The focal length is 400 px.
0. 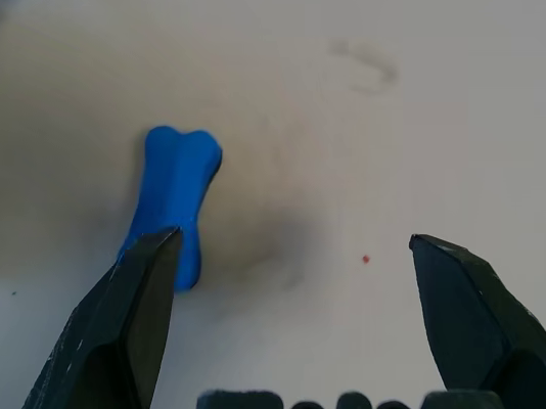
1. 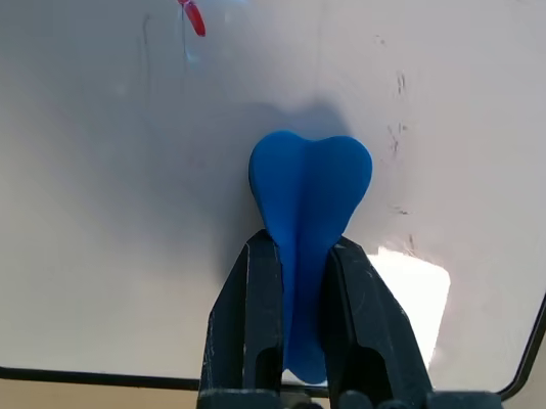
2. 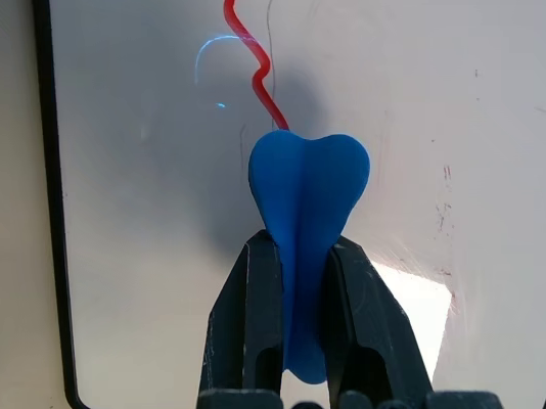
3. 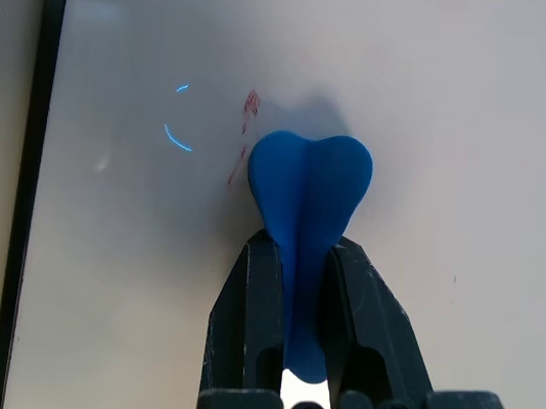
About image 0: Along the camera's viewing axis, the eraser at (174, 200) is 19.3cm out.
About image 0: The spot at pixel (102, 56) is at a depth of 22.6cm.
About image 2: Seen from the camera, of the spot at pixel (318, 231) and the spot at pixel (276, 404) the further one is the spot at pixel (318, 231).
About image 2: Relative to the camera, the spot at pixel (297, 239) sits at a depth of 11.5cm.
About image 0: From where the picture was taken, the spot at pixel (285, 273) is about 19.9cm away.
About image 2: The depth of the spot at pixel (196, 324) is 18.2cm.
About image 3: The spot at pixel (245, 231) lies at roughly 14.5cm from the camera.
